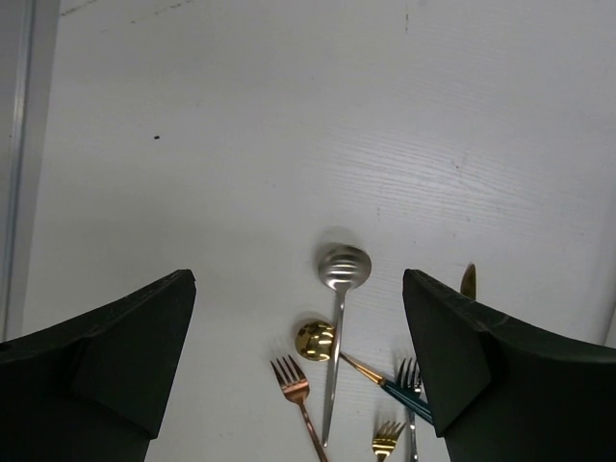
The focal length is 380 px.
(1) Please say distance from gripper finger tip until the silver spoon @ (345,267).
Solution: 19.1 cm
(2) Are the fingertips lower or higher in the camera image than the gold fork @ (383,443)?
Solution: higher
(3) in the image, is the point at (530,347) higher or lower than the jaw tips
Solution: lower
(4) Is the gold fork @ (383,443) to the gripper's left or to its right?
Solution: right
